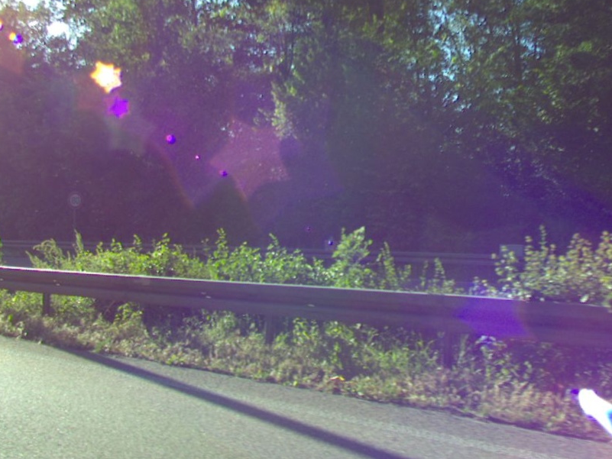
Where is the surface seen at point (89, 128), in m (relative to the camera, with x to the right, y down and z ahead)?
(-10.06, -4.57, 34.93)

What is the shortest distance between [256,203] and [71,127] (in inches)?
419

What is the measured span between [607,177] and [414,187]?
595 cm

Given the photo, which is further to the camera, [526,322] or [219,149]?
[219,149]

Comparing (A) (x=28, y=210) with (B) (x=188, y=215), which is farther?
(A) (x=28, y=210)

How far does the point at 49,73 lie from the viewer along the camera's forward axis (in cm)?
4092

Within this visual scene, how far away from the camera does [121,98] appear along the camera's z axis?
37584 millimetres

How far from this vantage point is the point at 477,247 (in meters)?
25.3

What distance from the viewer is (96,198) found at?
35916mm

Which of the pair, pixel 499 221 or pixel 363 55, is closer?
pixel 499 221

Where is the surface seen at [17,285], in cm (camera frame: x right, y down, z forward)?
(-389, 73, 1011)

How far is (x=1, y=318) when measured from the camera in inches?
401

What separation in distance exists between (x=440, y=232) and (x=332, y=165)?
4296 mm

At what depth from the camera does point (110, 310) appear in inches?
400

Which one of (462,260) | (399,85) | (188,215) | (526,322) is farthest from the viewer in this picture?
(188,215)

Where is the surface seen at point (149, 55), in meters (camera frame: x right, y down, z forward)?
(-8.25, -8.91, 39.55)

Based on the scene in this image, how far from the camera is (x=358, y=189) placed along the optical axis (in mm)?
29358

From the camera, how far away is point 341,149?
86.4 ft

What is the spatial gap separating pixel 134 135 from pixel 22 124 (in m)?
7.98

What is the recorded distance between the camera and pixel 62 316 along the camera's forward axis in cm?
1013

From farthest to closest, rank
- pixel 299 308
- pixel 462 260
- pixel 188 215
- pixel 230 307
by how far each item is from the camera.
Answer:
pixel 188 215
pixel 462 260
pixel 230 307
pixel 299 308

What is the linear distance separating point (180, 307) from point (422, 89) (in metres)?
22.3

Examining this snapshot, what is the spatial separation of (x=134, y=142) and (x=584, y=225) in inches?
758
